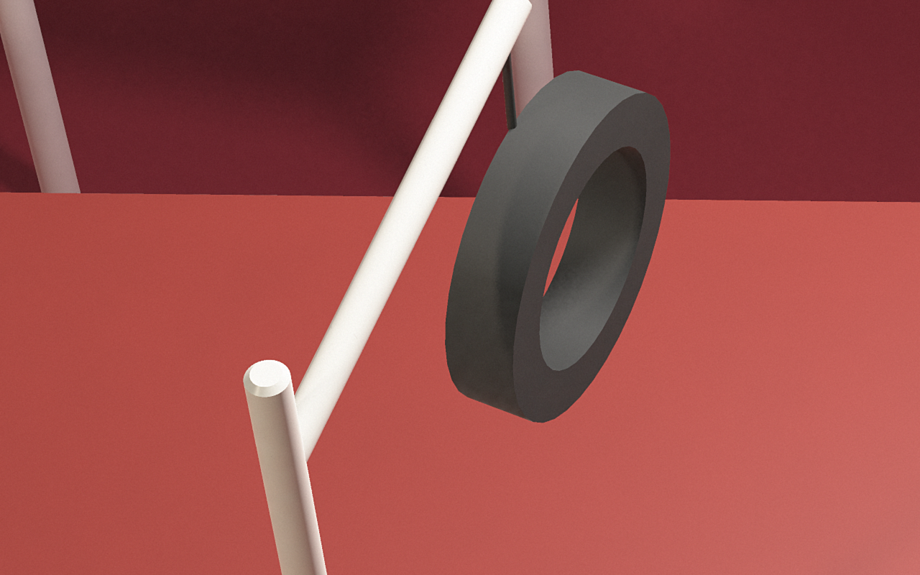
(1) Give me the difference in range between the spot at pixel (589, 397) and the spot at pixel (378, 314), the first being farther. Give it in cm.
Solution: Roughly 35.8 centimeters.
(2) How much distance separates the camera from the spot at pixel (347, 306), in cm?
Solution: That's 91.2 centimeters.
(3) Is the spot at pixel (862, 119) nearer to the camera than the spot at pixel (520, 361), or the other way round?
Solution: Going with the spot at pixel (520, 361).
(4) distance from camera to the spot at pixel (505, 201), in cm?
Solution: It's roughly 96.8 centimeters from the lens.
(5) What's the camera's distance to the spot at pixel (744, 476), in cm?
Solution: 124.2 centimeters, roughly.
